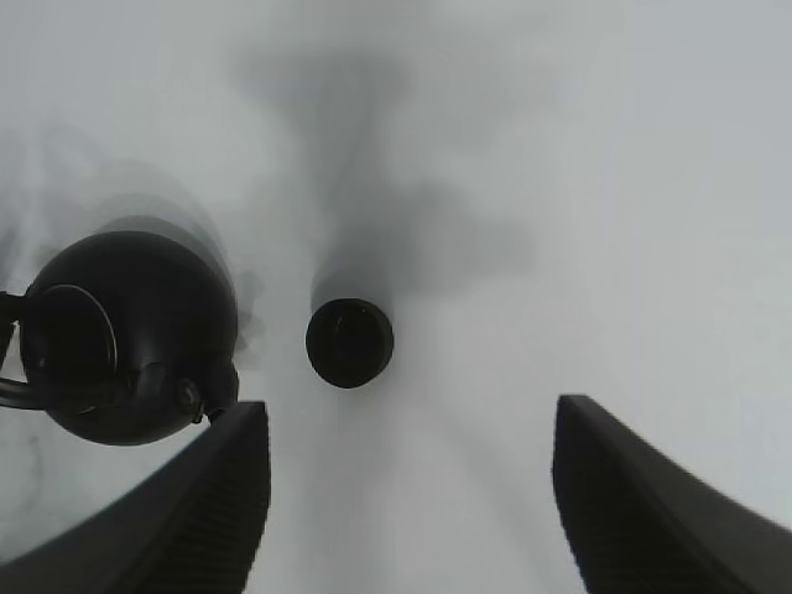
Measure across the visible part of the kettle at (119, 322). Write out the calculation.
Actual size ≈ 12.1 cm
Edge pixels: (119, 232), (119, 444)
Apparent size = 444 - 232 = 212 px
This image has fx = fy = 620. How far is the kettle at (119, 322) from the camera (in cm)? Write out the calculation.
Depth = focal length * actual size / apparent size = 620 * 12.1 / 212 = 35.4 cm
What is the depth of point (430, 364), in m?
0.370
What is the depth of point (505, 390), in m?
0.354
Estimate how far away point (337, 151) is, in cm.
38.5
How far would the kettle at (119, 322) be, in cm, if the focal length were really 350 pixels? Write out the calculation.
Depth = focal length * actual size / apparent size = 350 * 12.1 / 212 = 20.0 cm
